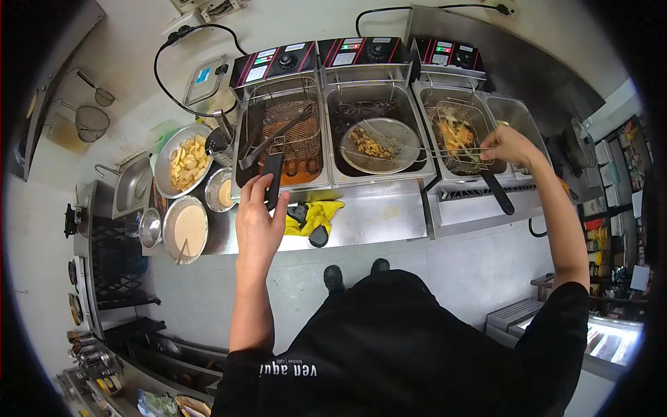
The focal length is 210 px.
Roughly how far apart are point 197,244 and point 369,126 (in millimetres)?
698

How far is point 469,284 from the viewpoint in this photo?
131.4 cm

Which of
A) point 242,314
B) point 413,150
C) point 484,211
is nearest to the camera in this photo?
point 242,314

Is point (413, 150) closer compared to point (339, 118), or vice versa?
point (413, 150)

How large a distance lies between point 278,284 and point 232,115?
1176 millimetres

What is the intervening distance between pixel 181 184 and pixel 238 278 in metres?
0.619

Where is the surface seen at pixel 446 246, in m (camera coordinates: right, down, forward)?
(0.811, 0.201, 1.359)

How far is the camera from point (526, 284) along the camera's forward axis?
1.233m

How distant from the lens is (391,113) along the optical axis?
2.050 ft

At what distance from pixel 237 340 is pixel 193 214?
0.533 meters

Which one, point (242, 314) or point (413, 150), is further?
point (413, 150)

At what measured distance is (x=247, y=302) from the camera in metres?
0.292

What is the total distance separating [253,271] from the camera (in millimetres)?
282

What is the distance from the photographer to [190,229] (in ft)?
2.124

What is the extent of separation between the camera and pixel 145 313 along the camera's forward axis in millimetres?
1463

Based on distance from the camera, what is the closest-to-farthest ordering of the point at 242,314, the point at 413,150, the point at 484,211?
the point at 242,314, the point at 413,150, the point at 484,211

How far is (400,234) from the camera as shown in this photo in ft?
2.134

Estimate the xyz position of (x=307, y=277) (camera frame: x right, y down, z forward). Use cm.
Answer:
(-17.6, 41.0, 142.0)

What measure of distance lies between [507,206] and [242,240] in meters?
0.525

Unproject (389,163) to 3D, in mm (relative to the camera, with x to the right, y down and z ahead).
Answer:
(148, -143, 532)

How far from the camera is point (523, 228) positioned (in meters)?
1.234

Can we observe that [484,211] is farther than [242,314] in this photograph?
Yes

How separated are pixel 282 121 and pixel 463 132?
60.1cm
